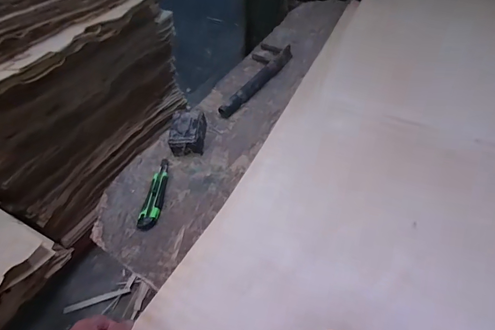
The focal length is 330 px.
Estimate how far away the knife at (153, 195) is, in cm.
74.7
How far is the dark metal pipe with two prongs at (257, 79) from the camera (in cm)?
94.1
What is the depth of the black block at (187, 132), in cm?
81.6
